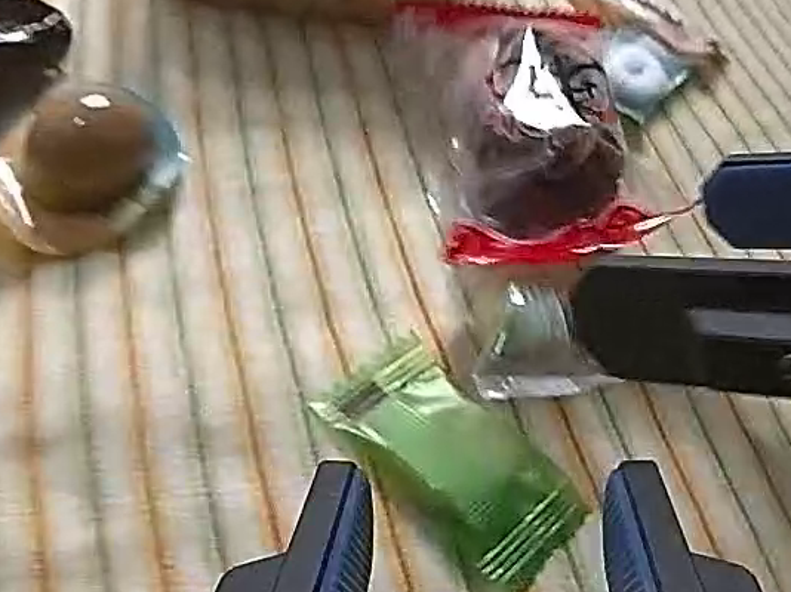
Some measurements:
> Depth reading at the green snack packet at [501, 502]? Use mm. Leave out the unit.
148
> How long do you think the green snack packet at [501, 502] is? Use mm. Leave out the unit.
48
